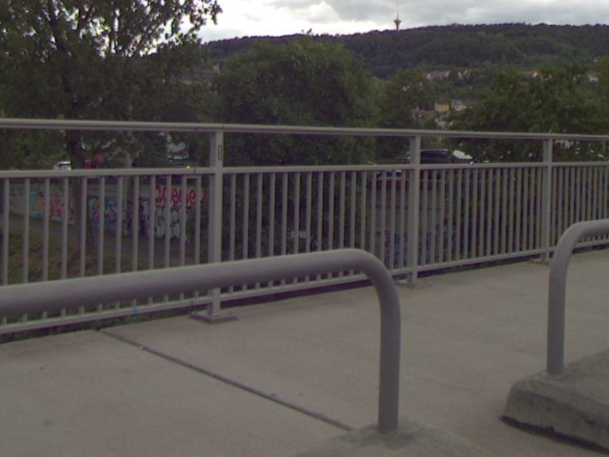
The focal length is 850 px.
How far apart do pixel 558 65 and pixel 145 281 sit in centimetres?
2361

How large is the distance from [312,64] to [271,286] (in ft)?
35.6

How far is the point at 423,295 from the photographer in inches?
1562

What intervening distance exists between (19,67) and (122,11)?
233 inches

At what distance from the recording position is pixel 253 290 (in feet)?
115

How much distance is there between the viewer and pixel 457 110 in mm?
29741

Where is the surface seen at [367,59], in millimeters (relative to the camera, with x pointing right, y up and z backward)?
(2814, 7385, -38657)

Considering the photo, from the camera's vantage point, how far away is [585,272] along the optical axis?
8.50 meters

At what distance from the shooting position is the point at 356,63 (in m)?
39.1

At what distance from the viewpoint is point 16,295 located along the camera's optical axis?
43.6m

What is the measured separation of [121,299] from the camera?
127 ft

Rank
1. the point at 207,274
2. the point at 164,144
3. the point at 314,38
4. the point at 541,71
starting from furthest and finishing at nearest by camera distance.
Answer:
the point at 164,144 → the point at 314,38 → the point at 207,274 → the point at 541,71

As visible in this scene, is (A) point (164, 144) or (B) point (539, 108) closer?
(B) point (539, 108)

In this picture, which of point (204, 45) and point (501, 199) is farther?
point (204, 45)

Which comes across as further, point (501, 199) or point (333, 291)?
point (333, 291)

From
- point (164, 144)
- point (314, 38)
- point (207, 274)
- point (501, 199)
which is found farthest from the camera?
point (164, 144)

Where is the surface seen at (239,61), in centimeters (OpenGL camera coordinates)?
(-289, 701, -3666)

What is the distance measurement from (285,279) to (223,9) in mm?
17476

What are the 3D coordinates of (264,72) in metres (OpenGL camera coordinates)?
(-1.70, 6.35, -35.68)

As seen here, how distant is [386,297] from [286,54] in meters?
11.4

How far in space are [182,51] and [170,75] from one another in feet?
21.3

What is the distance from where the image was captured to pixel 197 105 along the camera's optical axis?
153 ft

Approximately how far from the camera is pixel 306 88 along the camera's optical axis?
35.8m
